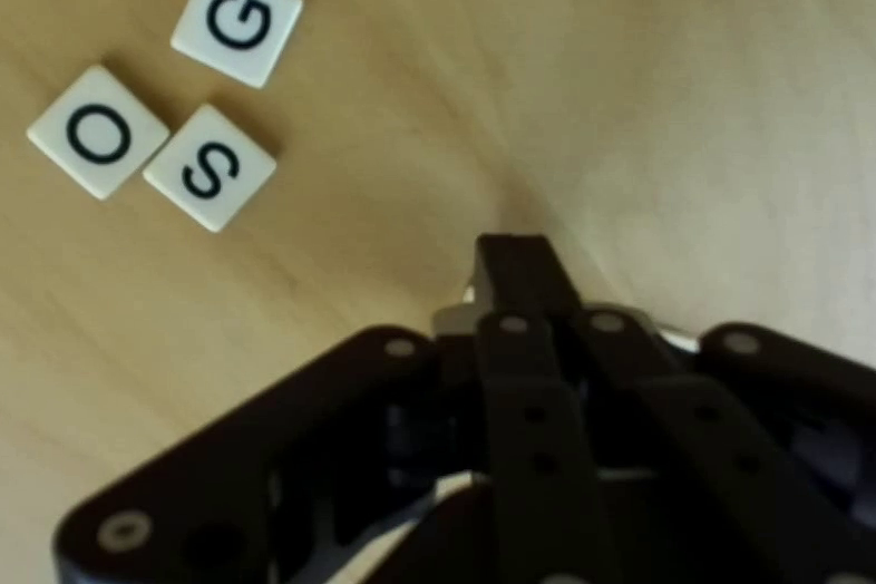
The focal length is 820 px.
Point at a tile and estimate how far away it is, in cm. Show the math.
Location: (95, 130)
Endpoints: (61, 96), (135, 170)
Apparent size = sqrt((135 - 61)^2 + (170 - 96)^2) = 105 px
Actual size ≈ 1.9 cm
Depth = focal length * actual size / apparent size = 820 * 1.9 / 105 = 14.8 cm
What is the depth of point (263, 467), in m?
0.095
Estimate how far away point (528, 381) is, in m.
0.105
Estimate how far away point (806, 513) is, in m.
0.079
